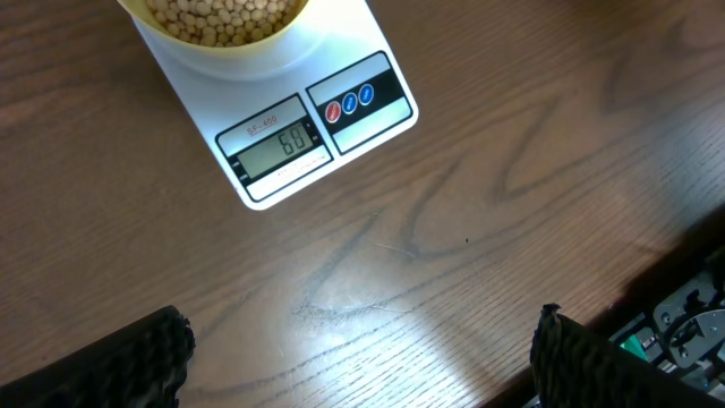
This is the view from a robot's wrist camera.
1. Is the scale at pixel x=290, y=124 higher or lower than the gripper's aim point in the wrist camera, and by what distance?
0.3 inches up
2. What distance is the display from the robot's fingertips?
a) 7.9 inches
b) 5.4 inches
a
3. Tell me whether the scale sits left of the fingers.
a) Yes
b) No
a
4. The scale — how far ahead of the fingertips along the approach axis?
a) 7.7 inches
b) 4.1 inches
a
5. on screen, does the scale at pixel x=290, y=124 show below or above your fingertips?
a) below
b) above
b
